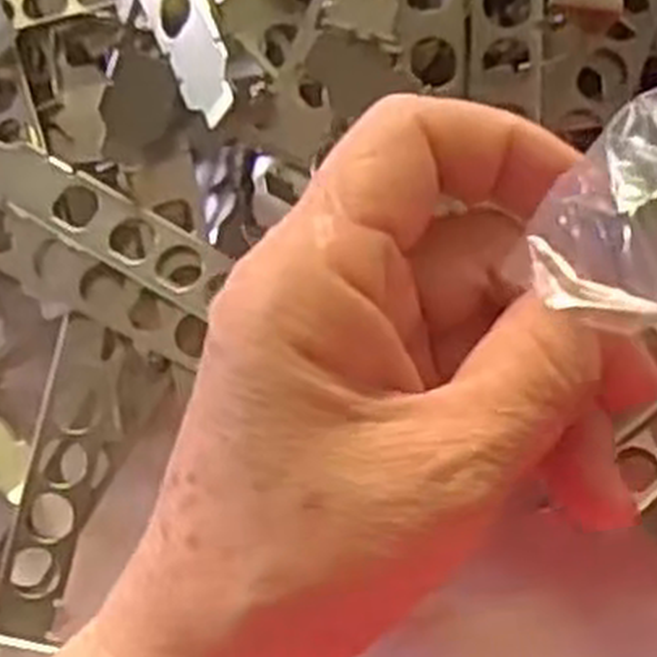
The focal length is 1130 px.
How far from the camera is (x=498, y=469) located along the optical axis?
222mm

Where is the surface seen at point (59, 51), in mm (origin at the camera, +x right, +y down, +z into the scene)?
(-76, -78, 346)

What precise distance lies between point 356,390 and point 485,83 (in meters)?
0.117

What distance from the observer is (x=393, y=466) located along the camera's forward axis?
215 millimetres

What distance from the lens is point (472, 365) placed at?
0.230 meters

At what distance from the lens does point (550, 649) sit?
310mm

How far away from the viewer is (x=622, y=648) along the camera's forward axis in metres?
0.307

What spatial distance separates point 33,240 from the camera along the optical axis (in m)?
0.327

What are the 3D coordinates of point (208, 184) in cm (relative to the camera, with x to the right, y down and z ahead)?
(-3.4, -4.0, 33.9)

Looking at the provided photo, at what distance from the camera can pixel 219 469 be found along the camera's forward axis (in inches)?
8.71

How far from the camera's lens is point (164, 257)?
1.042ft

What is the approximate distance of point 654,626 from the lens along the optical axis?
0.306 m

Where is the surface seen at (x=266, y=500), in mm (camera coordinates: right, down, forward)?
(-12, 33, 216)

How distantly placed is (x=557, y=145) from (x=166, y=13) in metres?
0.117
